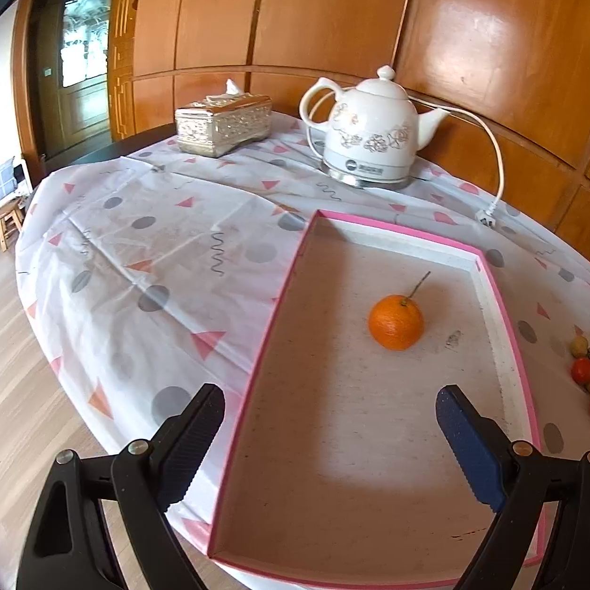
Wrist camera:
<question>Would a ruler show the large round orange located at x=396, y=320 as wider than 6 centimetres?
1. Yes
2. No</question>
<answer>2</answer>
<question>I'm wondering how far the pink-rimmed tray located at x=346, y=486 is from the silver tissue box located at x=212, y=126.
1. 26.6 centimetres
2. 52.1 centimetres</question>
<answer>2</answer>
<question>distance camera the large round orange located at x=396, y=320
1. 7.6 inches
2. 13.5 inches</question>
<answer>1</answer>
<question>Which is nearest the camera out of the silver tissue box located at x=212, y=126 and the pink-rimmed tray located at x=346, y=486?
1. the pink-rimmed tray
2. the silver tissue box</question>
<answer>1</answer>
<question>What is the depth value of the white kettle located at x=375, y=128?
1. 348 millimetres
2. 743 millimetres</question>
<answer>1</answer>
